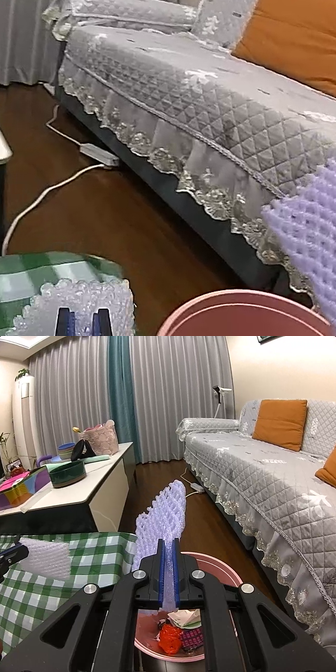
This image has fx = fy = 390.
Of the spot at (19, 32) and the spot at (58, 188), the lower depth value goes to the spot at (58, 188).
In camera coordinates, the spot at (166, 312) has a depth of 2.5 feet.
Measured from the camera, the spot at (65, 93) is 5.4 feet away.
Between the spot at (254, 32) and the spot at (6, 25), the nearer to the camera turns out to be the spot at (254, 32).
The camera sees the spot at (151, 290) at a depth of 2.7 feet.
